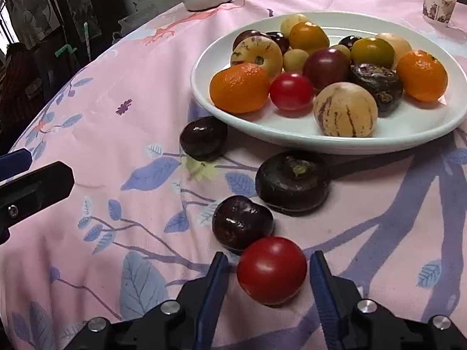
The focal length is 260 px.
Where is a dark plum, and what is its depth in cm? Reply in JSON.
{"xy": [241, 224], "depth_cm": 12.9}
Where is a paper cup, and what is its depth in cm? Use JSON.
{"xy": [440, 6], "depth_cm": 27.7}
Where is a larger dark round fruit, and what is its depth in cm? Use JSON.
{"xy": [293, 181], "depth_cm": 14.1}
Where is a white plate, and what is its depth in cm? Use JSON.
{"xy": [418, 134], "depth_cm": 12.6}
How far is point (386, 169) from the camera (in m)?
0.16
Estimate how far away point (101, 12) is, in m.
1.05
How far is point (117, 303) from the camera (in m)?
0.13
